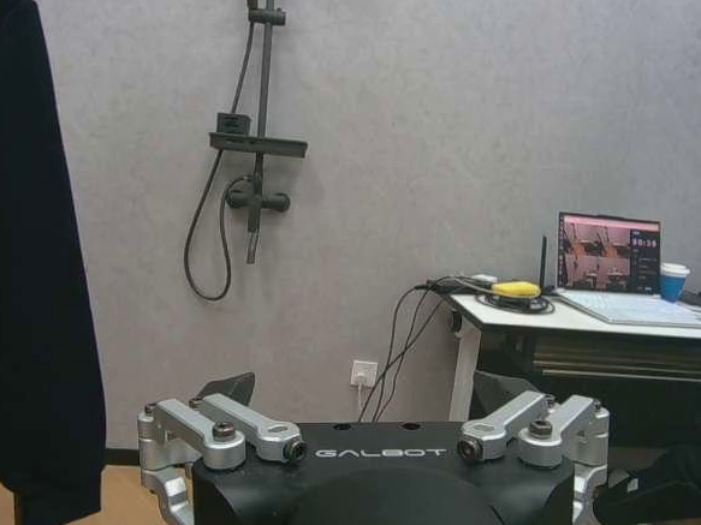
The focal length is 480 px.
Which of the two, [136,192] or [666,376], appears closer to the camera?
[666,376]

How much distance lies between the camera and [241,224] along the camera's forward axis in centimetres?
148.9

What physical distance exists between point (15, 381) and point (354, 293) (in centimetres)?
114.1

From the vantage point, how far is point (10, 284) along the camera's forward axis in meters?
0.477

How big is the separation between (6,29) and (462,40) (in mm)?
1299

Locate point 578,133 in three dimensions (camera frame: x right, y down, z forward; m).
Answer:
(0.736, -0.414, 1.542)

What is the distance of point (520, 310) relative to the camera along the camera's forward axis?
118.9cm

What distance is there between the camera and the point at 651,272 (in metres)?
1.438

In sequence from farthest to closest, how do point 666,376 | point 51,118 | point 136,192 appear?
point 136,192 > point 666,376 > point 51,118

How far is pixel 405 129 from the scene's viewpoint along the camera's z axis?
4.905 feet

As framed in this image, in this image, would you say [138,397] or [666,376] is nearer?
[666,376]

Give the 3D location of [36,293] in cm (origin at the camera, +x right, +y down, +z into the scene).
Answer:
(-33.1, 3.3, 48.9)

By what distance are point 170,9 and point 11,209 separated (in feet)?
3.793

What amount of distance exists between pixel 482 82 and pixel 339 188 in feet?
1.814

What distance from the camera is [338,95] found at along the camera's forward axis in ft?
4.797

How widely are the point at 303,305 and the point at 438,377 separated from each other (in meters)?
0.524

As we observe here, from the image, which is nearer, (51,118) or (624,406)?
(51,118)

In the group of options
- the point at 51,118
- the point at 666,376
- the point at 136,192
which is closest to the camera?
the point at 51,118

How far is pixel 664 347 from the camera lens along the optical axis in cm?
121.0

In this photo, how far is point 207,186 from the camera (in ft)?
4.779

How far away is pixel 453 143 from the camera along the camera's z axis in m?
1.514

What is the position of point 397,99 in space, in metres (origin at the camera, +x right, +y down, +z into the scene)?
(0.145, -0.505, 1.478)

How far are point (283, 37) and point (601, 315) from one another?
1178mm
